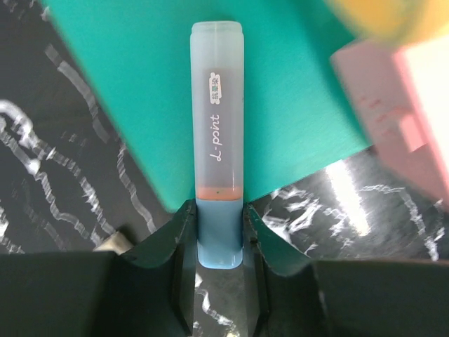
the teal marker at pixel (218, 105) length estimate = 115 mm
the teal marker at pixel (218, 105) real width = 23 mm
measured distance the green mat at pixel (280, 84) to the teal marker at pixel (218, 105) = 33 mm
